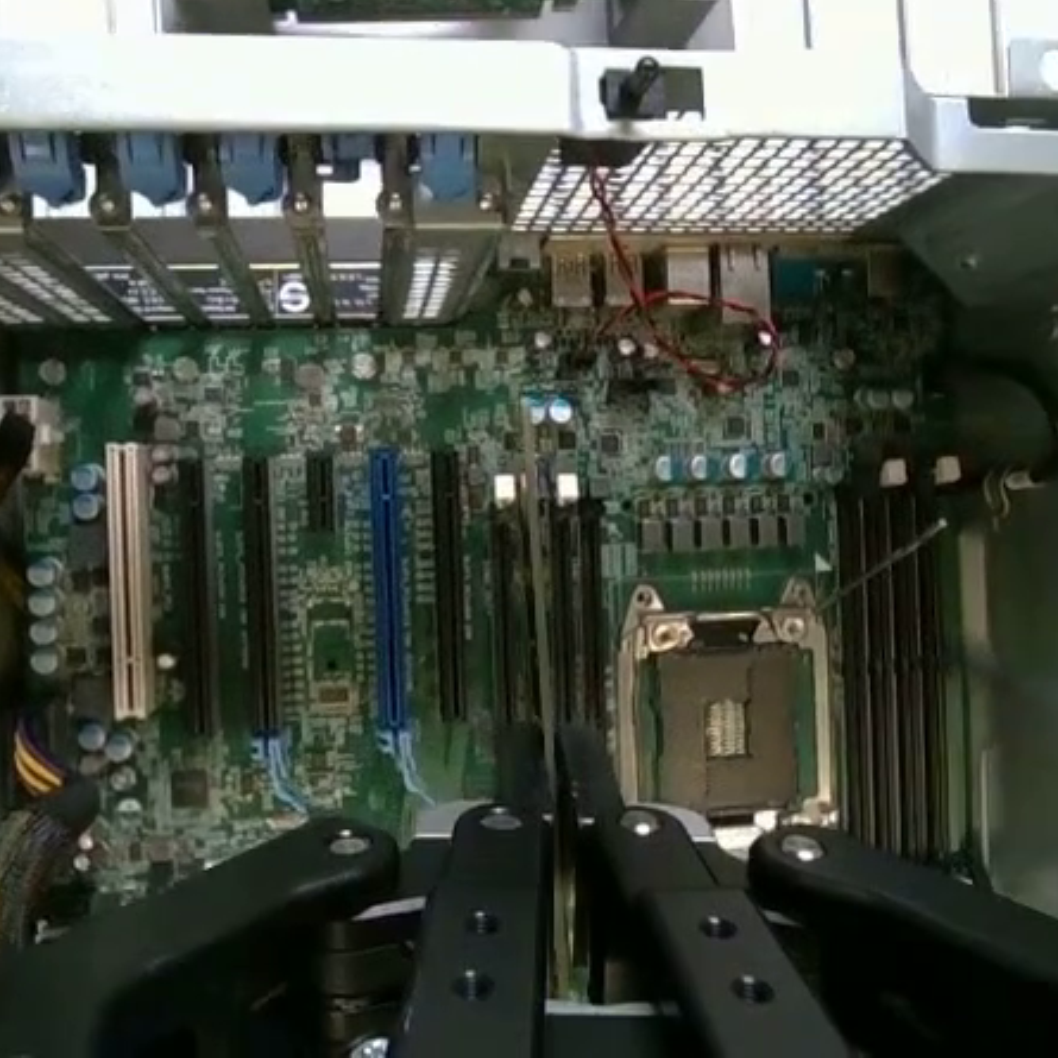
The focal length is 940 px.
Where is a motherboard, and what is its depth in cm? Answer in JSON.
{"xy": [343, 552], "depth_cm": 31.5}
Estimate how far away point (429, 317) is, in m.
0.31
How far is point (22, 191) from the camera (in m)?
0.20
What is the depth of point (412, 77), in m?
0.17
